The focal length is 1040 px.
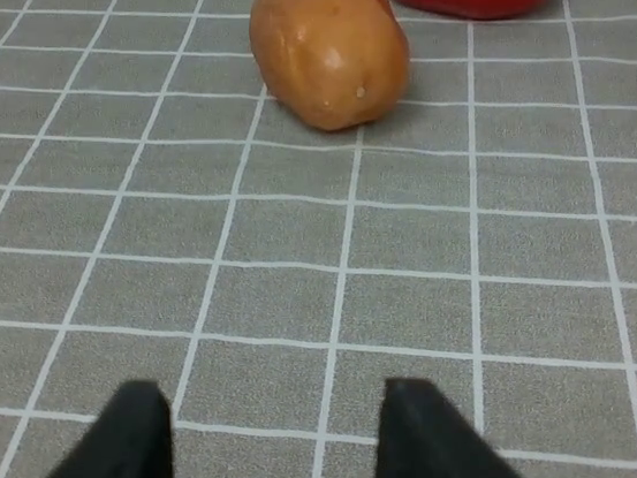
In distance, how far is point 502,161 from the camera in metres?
0.411

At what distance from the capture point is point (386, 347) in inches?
13.08

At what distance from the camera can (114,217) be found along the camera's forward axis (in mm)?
385

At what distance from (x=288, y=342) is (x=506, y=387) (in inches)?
2.68

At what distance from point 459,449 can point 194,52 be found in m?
0.407

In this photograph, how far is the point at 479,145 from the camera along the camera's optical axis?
42.1 centimetres

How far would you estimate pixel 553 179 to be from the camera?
401mm

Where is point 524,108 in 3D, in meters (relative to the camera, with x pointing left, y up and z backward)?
(-0.086, 0.055, -0.442)

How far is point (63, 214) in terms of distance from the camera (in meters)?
0.386

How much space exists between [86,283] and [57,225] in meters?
0.037

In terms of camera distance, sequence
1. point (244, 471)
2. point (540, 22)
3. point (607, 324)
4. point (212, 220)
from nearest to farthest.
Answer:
point (244, 471) < point (607, 324) < point (212, 220) < point (540, 22)

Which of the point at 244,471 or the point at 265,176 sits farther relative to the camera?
the point at 265,176

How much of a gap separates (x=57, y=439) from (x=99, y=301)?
59 millimetres

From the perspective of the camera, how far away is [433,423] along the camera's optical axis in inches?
4.09

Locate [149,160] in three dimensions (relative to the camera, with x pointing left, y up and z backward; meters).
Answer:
(0.068, 0.031, -0.414)

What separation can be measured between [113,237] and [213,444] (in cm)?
10.5

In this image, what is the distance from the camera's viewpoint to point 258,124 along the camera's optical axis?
1.425ft

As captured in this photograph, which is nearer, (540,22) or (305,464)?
(305,464)

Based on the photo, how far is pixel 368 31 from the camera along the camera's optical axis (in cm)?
40.9

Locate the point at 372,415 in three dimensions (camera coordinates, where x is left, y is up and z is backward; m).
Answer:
(-0.016, -0.052, -0.310)

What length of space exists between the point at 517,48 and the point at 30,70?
225 mm

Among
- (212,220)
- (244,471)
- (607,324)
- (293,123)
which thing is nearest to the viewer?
(244,471)
